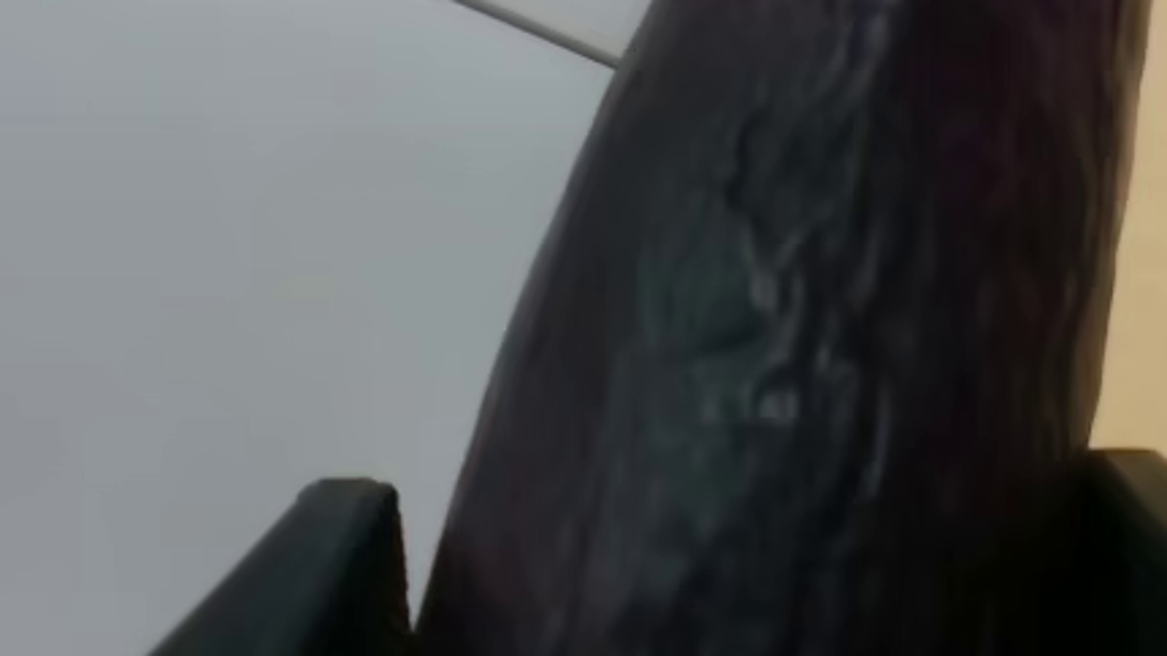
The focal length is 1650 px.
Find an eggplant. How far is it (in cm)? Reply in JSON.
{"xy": [870, 229], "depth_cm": 9.4}
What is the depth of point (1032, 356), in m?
0.097
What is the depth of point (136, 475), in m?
0.387
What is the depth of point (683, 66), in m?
0.102
